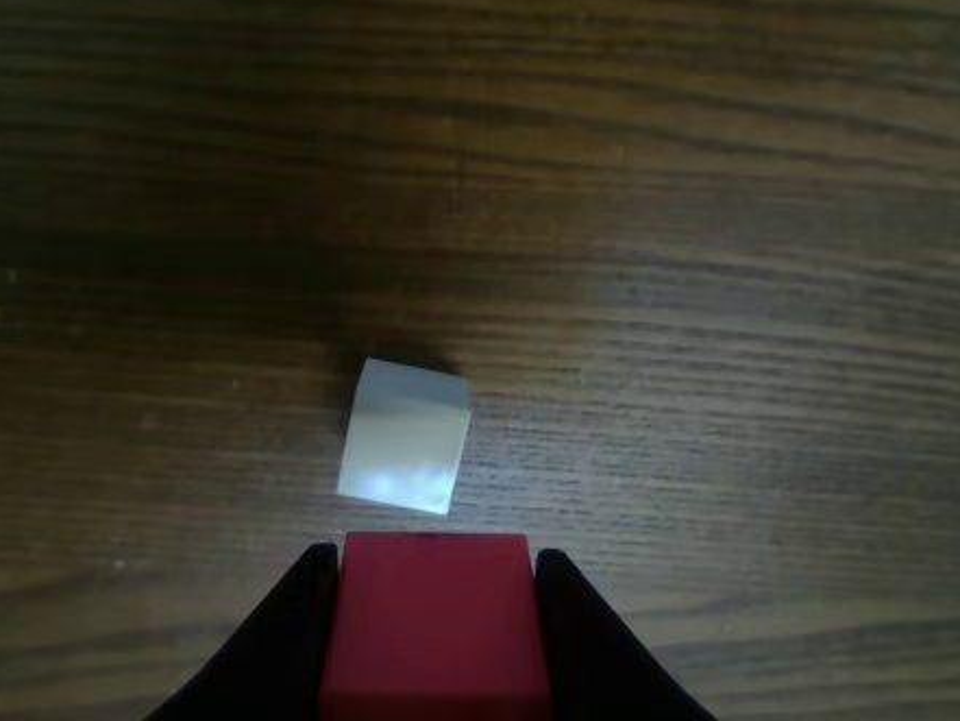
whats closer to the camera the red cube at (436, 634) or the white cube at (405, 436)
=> the red cube
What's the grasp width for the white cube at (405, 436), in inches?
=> 1.1 inches
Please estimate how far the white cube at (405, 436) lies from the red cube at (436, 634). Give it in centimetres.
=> 8.2 centimetres
